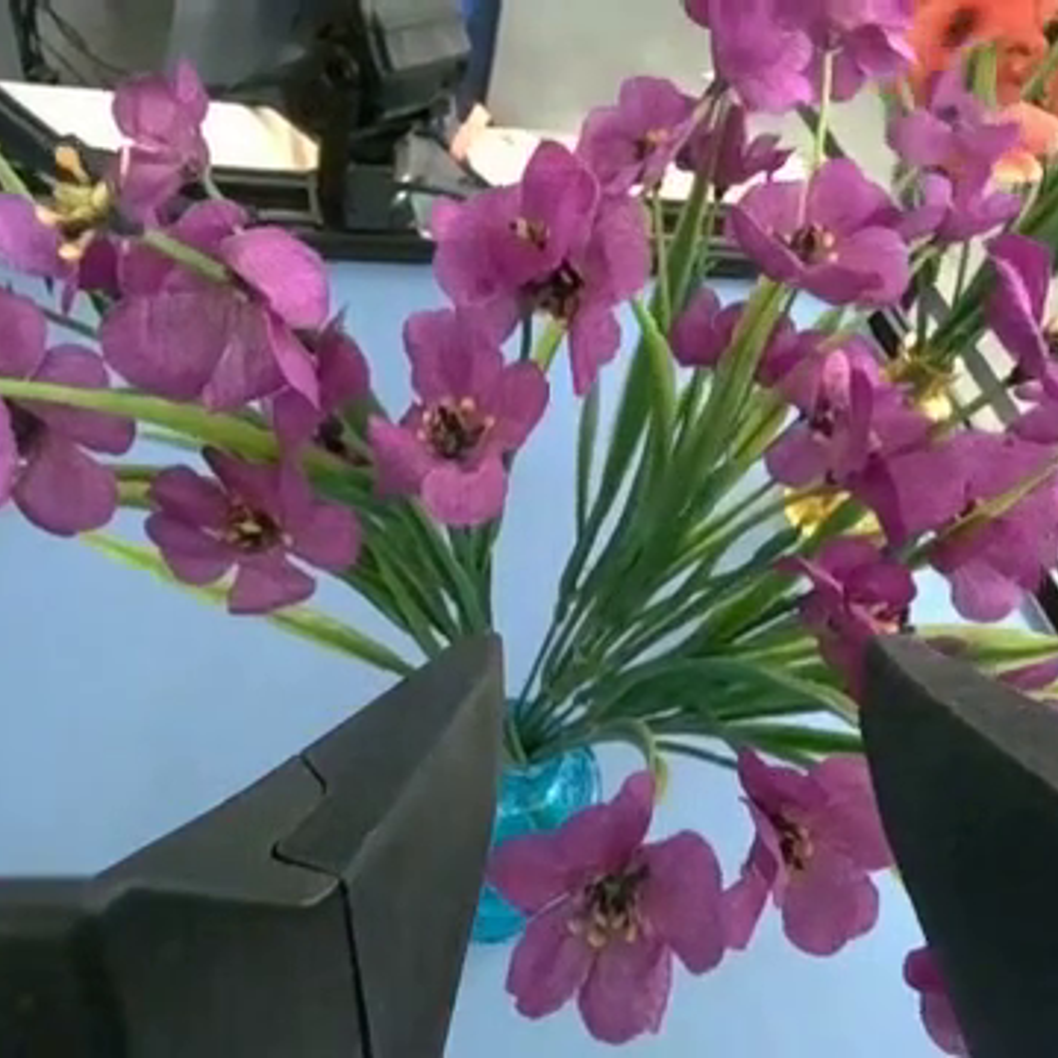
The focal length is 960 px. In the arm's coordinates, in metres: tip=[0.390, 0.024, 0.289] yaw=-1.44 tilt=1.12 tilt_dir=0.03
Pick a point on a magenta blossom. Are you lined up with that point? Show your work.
Magenta blossom: pixel (615, 894)
Going straight down, the gripper lands at: (655, 787)
Offset right in the picture ≈ -0.002 m
Offset up in the picture ≈ -0.009 m
Picture right, in the arm's axes = (cos(yaw), sin(yaw)) = (cos(-1.44), sin(-1.44)) = (0.130, -0.991)
Picture up, in the arm's axes = (-sin(yaw), cos(yaw)) = (0.991, 0.130)
Move = offset right × picture right + offset up × picture up = -0.002 × (0.130, -0.991) + (-0.009) × (0.991, 0.130) = (-0.009, 0.001) m
Target = tip + move = (0.390, 0.024) + (-0.009, 0.001) = (0.381, 0.025) m
Length of the move = √((-0.009)² + 0.001²) = 0.009 m
Lined up (within 0.02 m)? 0.009 < 0.02, so yes
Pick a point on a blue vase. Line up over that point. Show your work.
Blue vase: pixel (545, 792)
Going straight down, the gripper lands at: (655, 787)
Offset right in the picture ≈ 0.008 m (measured parallel to the ground, though from here the point appears left of the landing spot)
Offset up in the picture ≈ 0.088 m
Picture right, in the arm's axes = (cos(yaw), sin(yaw)) = (cos(-1.44), sin(-1.44)) = (0.130, -0.991)
Picture up, in the arm's axes = (-sin(yaw), cos(yaw)) = (0.991, 0.130)
Move = offset right × picture right + offset up × picture up = 0.008 × (0.130, -0.991) + 0.088 × (0.991, 0.130) = (0.088, 0.004) m
Target = tip + move = (0.390, 0.024) + (0.088, 0.004) = (0.478, 0.028) m
Length of the move = √(0.088² + 0.004²) = 0.088 m
Already lined up (within 0.02 m)? 0.088 ≥ 0.02, so no
